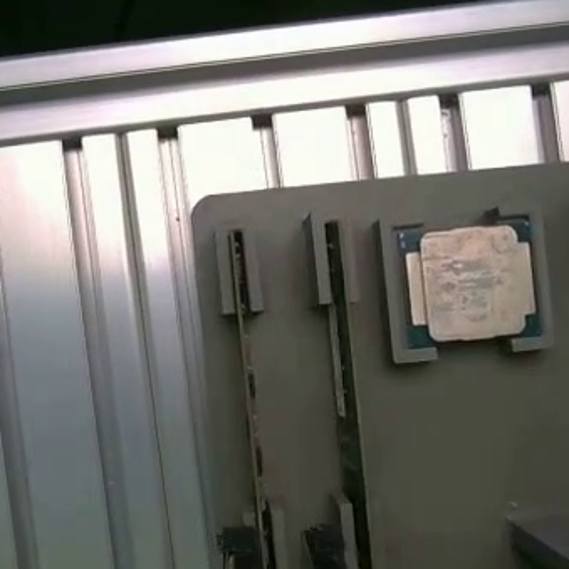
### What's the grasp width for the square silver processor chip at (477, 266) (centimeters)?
Around 4.3 cm across.

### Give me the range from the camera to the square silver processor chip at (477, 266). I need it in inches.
Close to 10.1 in.

